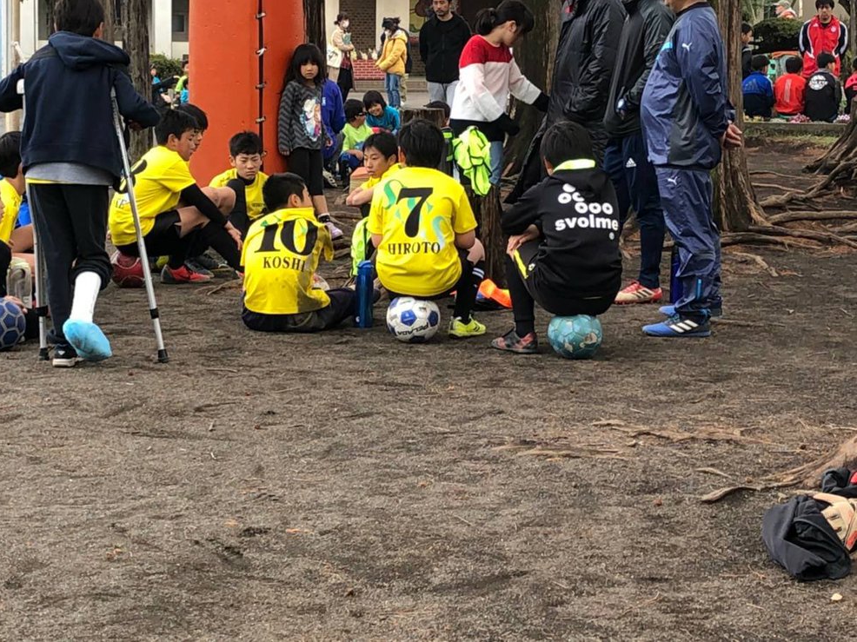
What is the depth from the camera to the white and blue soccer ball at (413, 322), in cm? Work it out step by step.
Edge pixels: (385, 319), (441, 319)
Physical size across the line of sight: about 28.3 cm
Size in pixels = 441 - 385 = 56 px
Focal length: about 1580 px
Depth = focal length * physical size / size in pixels = 1580 * 28.3 / 56 = 798.5 cm
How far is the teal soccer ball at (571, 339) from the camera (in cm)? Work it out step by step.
Edge pixels: (546, 335), (603, 335)
Physical size across the line of sight: about 26.8 cm
Size in pixels = 603 - 546 = 57 px
Depth = focal length * physical size / size in pixels = 1580 * 26.8 / 57 = 742.9 cm
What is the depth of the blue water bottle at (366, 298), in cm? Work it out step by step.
Edge pixels: (365, 260), (366, 328)
Physical size across the line of sight: about 36.4 cm
Size in pixels = sqrt((366 - 365)^2 + (328 - 260)^2) = 68 px
Depth = focal length * physical size / size in pixels = 1580 * 36.4 / 68 = 845.8 cm
